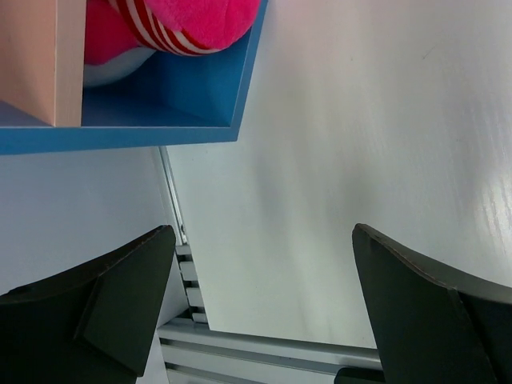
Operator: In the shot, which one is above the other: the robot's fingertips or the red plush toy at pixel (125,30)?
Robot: The red plush toy at pixel (125,30).
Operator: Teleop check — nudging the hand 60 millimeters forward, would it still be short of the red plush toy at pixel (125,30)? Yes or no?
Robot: Yes.
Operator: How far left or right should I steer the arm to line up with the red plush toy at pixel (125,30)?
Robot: 81 millimeters left.
